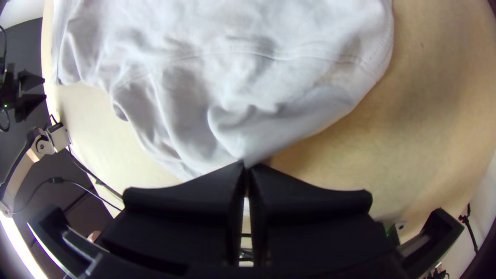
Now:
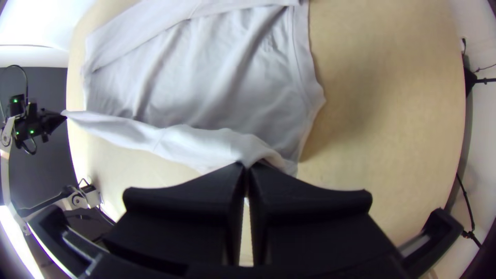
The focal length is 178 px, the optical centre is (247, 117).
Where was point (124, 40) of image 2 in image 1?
out of view
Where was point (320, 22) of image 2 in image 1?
out of view
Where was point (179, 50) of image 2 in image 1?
out of view
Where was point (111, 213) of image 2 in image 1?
[79, 154]
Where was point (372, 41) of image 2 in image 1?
out of view
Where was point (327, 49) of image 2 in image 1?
out of view
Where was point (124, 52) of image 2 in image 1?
out of view
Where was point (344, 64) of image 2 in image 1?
out of view
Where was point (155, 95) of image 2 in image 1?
out of view
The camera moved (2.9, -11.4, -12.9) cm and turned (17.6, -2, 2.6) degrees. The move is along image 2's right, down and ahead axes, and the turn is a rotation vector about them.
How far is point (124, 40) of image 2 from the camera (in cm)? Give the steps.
Match in image 1: out of view, so can't triangulate
Estimated depth: about 25.6 cm
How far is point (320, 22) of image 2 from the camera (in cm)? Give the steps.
Match in image 1: out of view, so can't triangulate
Estimated depth: about 18.8 cm
